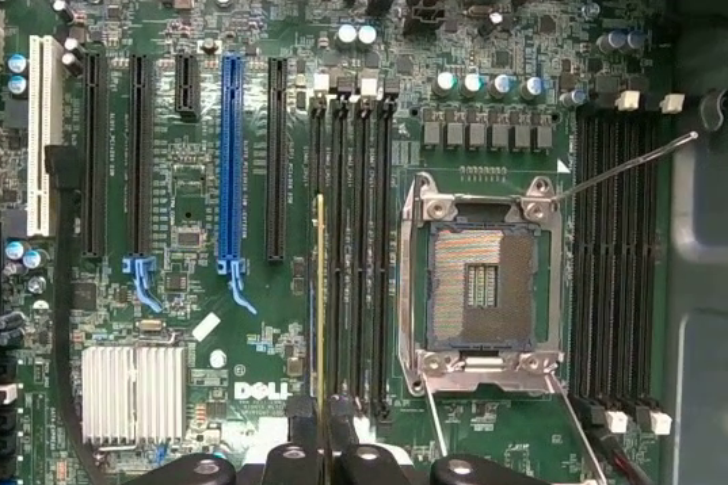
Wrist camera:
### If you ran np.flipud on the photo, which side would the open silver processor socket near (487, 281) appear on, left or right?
right

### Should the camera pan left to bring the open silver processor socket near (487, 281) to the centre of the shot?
no

